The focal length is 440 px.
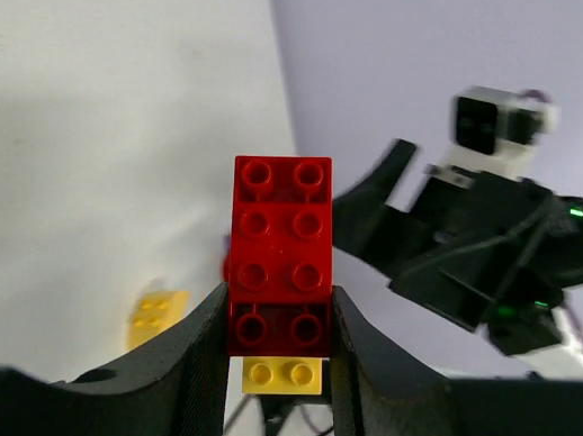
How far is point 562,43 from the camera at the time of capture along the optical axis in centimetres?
66.0

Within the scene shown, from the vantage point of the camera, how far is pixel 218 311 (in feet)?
0.38

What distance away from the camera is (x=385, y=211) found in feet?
1.09

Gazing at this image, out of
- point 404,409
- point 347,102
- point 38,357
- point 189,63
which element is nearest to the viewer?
point 404,409

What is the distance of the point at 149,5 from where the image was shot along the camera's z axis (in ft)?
1.42

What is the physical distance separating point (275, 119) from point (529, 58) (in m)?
0.40

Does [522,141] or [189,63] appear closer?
[522,141]

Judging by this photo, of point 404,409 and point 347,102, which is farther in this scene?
point 347,102

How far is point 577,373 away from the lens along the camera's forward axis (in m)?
0.45

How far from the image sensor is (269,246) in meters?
0.13

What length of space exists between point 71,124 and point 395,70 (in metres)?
0.56

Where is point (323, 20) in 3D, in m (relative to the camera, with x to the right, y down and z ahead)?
(0.054, -0.330, 0.749)

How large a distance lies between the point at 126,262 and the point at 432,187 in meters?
0.25

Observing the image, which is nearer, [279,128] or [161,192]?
[161,192]

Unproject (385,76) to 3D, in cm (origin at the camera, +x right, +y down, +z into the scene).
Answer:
(15.7, -23.6, 74.5)

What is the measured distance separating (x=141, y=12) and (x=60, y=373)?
1.057 ft

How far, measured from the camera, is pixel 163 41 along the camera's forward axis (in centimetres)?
44.7

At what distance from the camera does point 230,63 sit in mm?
587

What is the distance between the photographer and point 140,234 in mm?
381

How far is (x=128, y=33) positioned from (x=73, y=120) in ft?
0.39

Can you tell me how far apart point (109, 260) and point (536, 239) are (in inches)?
11.86

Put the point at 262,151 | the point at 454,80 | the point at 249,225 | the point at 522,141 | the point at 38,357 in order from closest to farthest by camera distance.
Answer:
the point at 249,225
the point at 38,357
the point at 522,141
the point at 262,151
the point at 454,80

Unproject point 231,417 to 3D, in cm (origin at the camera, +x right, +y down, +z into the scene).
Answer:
(-6.7, 22.3, 48.1)
